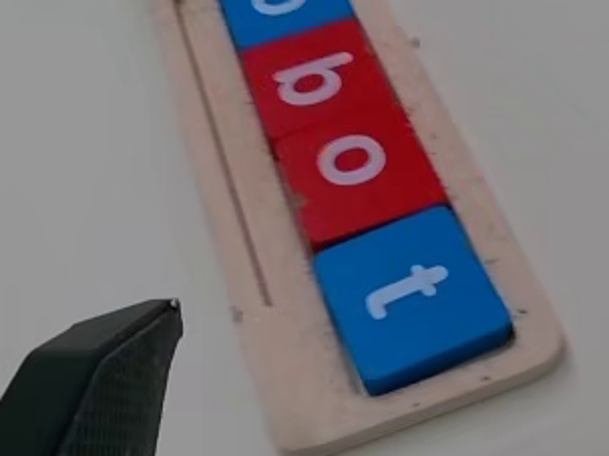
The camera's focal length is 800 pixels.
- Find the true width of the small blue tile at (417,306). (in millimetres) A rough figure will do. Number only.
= 31
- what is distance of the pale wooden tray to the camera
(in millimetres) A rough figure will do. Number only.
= 150
